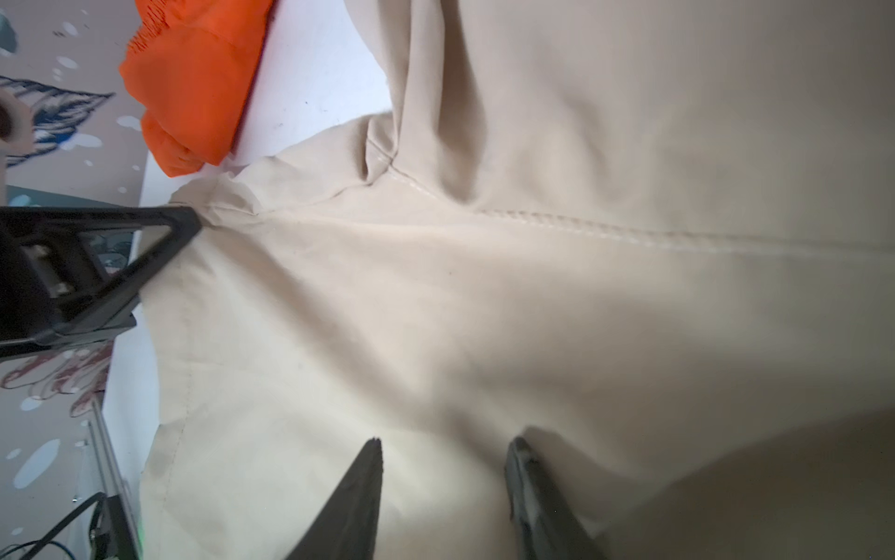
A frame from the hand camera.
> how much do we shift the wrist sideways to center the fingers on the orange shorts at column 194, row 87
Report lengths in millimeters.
For the orange shorts at column 194, row 87: 173 mm left.
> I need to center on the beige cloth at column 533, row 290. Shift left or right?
It's right for the beige cloth at column 533, row 290.
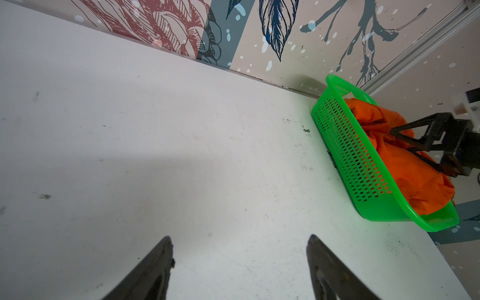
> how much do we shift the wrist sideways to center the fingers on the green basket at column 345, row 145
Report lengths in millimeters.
For the green basket at column 345, row 145: 248 mm right.
